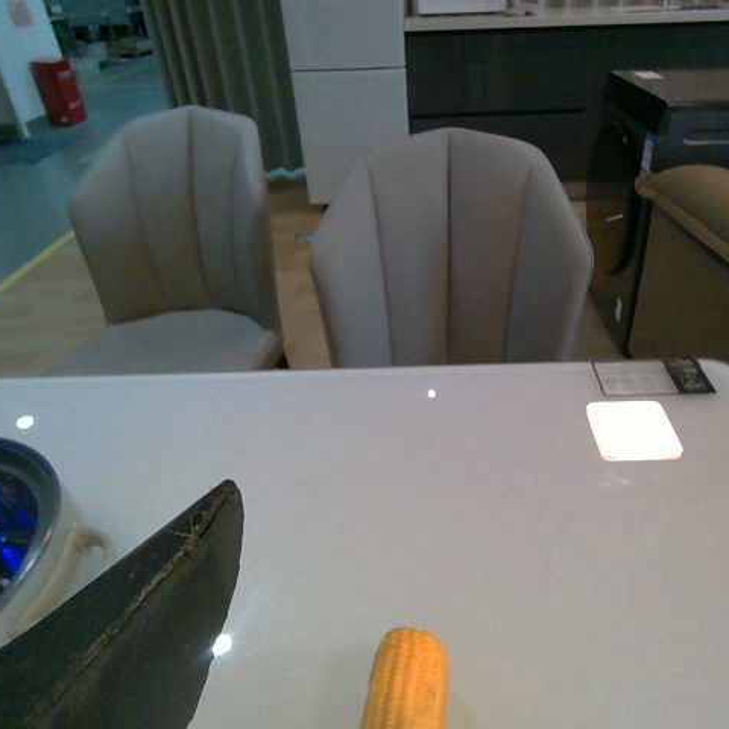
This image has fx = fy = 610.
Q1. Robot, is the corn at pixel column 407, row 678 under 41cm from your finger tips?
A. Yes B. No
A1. A

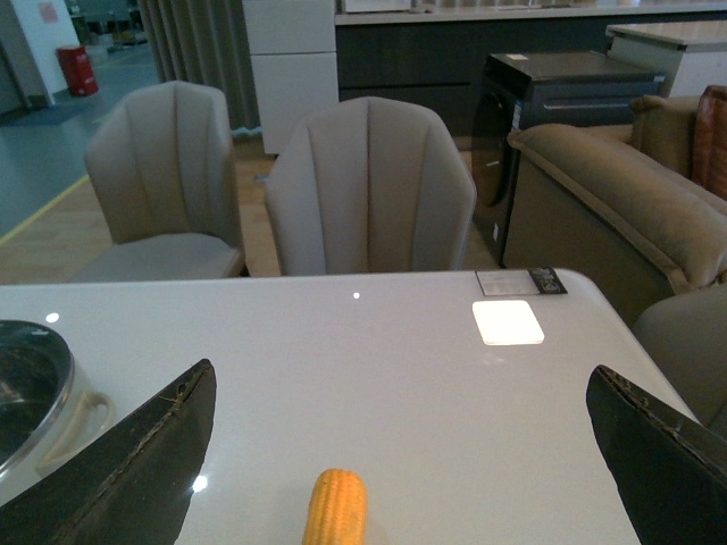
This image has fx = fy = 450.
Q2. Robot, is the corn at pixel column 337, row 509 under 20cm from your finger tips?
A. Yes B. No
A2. B

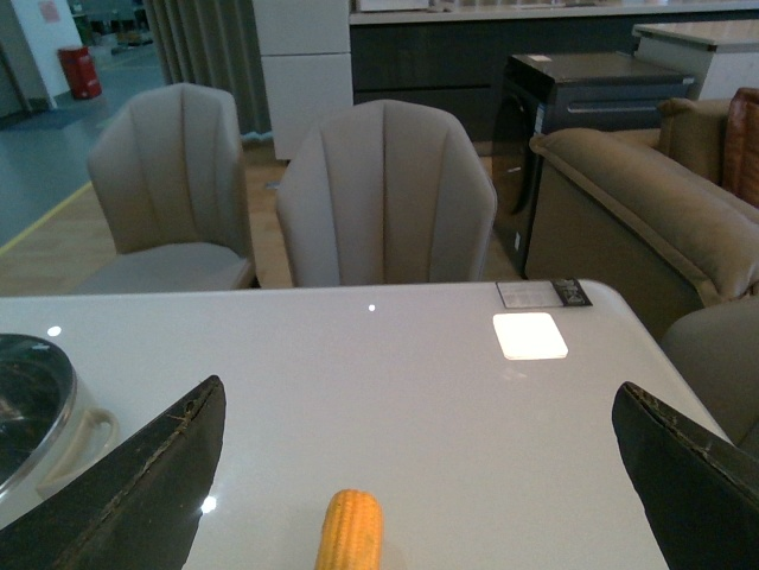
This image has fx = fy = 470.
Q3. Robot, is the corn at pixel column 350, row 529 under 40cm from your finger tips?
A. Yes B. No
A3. A

